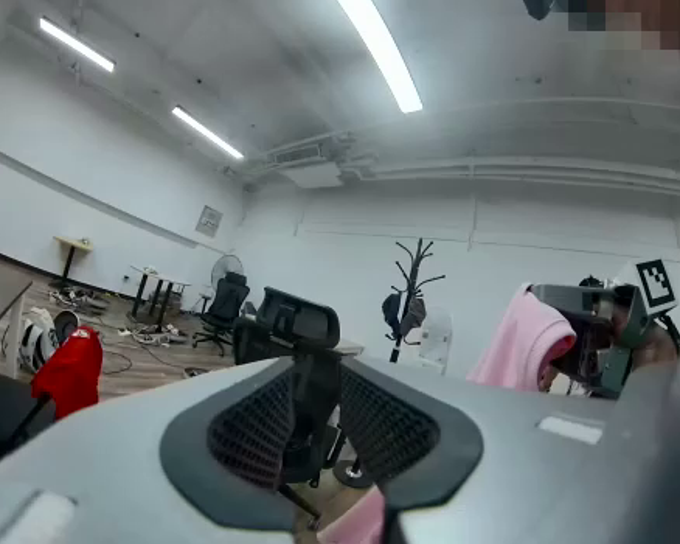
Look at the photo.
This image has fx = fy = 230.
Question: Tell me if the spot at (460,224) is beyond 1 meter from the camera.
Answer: Yes

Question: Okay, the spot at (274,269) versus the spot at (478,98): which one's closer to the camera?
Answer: The spot at (478,98)

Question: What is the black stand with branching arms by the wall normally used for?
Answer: It is normally used for hanging up coats, hats and bags.

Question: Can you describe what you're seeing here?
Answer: A wide-angle view of a white-walled room with dark office chairs, small tables, a coat stand and cables on the floor, with red and pink fabric at the sides and a gripper in front.

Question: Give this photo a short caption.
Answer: Cluttered office seen past a gripper

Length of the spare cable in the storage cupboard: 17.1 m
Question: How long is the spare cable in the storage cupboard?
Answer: The spare cable in the storage cupboard is 17.1 m long.

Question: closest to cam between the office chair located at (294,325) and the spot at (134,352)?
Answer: The office chair located at (294,325)

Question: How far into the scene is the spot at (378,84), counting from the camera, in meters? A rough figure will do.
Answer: 2.2 meters

